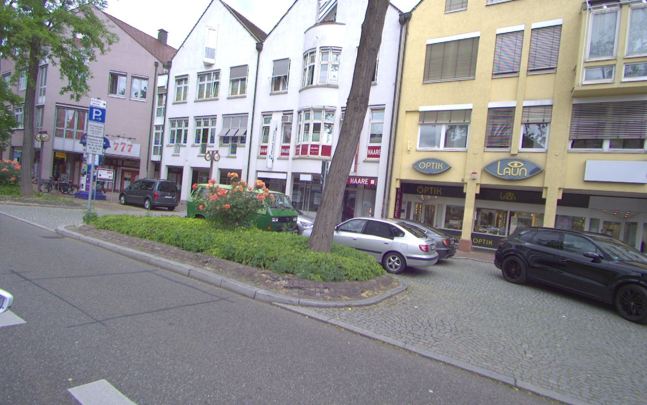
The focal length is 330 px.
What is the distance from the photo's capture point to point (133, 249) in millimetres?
7368

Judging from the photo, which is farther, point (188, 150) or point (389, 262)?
point (188, 150)

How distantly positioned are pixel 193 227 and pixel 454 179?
12.7 metres

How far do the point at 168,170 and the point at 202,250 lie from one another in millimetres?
24181

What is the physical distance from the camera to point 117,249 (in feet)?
24.4

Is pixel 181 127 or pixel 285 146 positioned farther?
pixel 181 127

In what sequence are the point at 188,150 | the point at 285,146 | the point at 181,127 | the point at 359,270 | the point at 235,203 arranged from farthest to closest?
the point at 181,127
the point at 188,150
the point at 285,146
the point at 235,203
the point at 359,270

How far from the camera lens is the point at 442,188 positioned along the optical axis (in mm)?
18826

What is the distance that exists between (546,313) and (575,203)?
11630 mm

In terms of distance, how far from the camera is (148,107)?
1224 inches

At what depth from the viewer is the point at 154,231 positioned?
325 inches

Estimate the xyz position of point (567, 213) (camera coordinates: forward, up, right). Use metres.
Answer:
(16.00, -0.10, 11.67)

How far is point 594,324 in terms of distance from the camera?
6.58 meters

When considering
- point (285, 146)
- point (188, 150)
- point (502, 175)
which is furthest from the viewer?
point (188, 150)

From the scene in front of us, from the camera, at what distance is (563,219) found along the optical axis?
52.8ft

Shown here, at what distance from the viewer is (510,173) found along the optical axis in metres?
15.0

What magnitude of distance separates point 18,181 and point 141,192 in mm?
5584

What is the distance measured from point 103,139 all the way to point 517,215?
18161 mm

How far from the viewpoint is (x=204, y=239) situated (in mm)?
7468

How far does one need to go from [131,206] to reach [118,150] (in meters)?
13.0

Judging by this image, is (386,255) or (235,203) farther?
(386,255)

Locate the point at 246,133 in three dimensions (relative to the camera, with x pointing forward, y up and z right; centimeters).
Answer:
(2332, 527, -547)

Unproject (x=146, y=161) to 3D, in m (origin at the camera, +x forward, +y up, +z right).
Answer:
(31.25, 4.54, -16.73)
